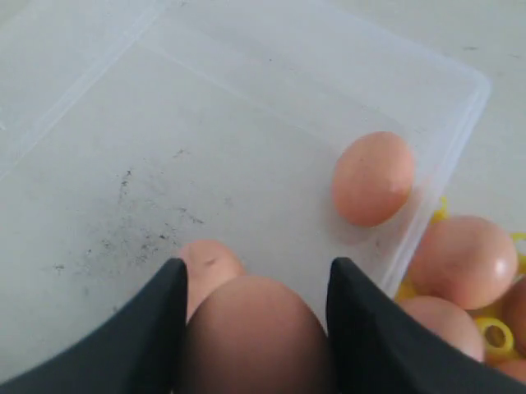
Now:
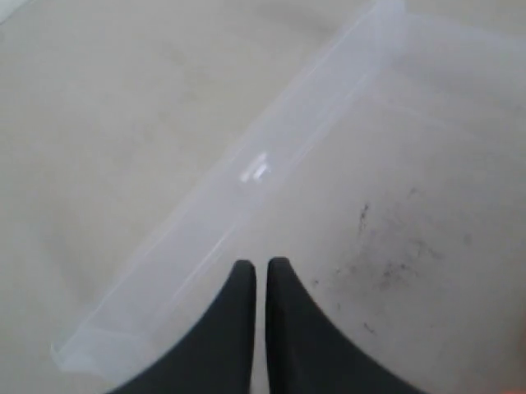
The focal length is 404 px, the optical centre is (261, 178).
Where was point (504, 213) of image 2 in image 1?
[263, 174]
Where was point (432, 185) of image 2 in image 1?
[199, 149]
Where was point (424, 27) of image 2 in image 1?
out of view
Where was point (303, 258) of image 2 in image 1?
[47, 239]
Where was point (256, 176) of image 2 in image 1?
out of view
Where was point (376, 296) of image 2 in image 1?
[131, 274]
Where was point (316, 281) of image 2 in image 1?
[62, 267]
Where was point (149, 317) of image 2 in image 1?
out of view
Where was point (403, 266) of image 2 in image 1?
[163, 236]
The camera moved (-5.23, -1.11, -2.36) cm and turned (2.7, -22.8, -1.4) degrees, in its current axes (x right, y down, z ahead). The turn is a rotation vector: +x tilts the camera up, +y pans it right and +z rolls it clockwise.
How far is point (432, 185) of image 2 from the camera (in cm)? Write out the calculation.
Match in image 1: (199, 149)
Lens distortion: small
Without the rotation = (199, 149) rotated by (-2.7, 22.8, 1.4) degrees = (363, 168)
Parallax in x = 363 - 432 = -69 px
Pixels from centre = 363 - 261 = 102 px
Depth = (focal length * move right - pixels from centre * move ahead) / parallax = (404 * (-5.23) - 102 * (-2.36)) / (-69) = (-2112.92 - (-240.72)) / (-69) = -1872.2 / (-69) = 27.1 cm
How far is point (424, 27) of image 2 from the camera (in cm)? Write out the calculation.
Match in image 1: out of view, so can't triangulate
Depth ~ 34.2 cm
